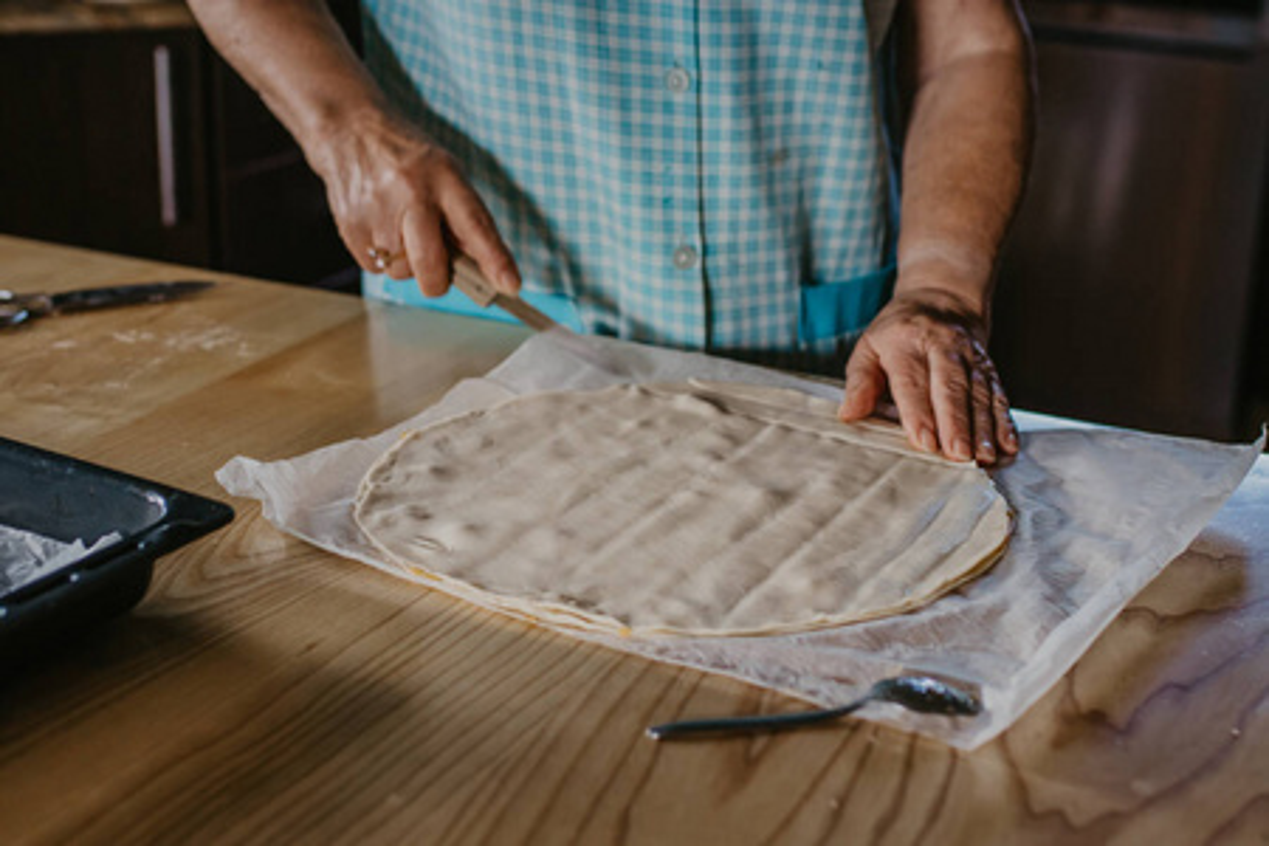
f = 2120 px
Measured end to end, the metal spoon is approximately 0.174 m.
Going by longest dimension, the larger of the flat round dough seen at 683,514 and the spoon handle is the flat round dough.
Between the metal spoon and the flat round dough seen at 683,514, the object deeper in the scene is the flat round dough.
The parchment paper seen at 963,638 sits 1.199 m from the camera.
